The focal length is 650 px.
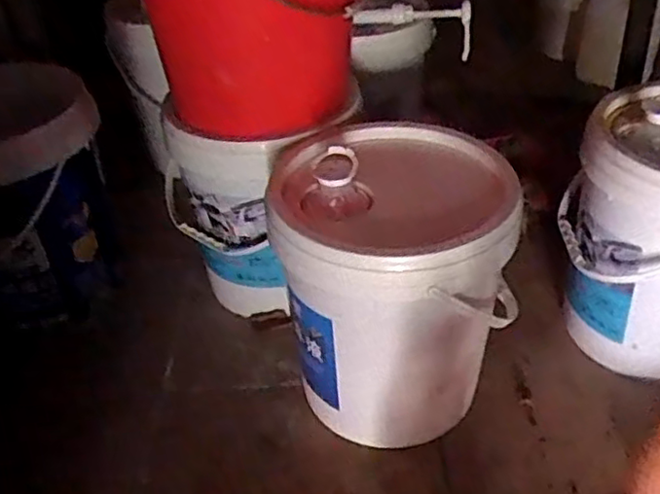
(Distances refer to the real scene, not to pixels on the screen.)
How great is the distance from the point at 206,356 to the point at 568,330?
57.4 cm

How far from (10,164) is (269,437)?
0.510 m

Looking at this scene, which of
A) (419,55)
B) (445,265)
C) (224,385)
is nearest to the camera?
(445,265)

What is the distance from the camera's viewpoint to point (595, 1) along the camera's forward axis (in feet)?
5.063

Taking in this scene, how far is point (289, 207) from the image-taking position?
73.1cm

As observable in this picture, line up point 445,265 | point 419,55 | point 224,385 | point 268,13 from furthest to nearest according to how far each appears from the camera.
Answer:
point 419,55 → point 224,385 → point 268,13 → point 445,265

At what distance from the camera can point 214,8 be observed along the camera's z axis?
0.791 meters

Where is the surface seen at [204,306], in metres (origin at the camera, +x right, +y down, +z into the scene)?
(-0.207, 0.099, 1.075)

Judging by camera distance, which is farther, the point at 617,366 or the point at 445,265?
the point at 617,366

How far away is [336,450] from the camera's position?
0.899m

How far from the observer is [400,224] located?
2.411 ft

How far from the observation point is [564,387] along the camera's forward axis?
96.3cm

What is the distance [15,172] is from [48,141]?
0.061 meters

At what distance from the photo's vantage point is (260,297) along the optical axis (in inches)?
40.78

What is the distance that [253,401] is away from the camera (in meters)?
0.956

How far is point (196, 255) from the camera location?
1.078 meters

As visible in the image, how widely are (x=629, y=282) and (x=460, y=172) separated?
10.78 inches

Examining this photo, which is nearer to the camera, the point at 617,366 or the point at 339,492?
the point at 339,492

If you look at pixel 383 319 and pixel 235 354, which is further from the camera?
pixel 235 354

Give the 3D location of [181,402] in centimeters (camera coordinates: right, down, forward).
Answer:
(-21.5, 22.5, 94.2)

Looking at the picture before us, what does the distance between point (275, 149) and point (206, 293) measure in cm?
34.1

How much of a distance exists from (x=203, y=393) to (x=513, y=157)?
71.2cm

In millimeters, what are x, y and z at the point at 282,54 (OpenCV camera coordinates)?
(-71, -289, 979)
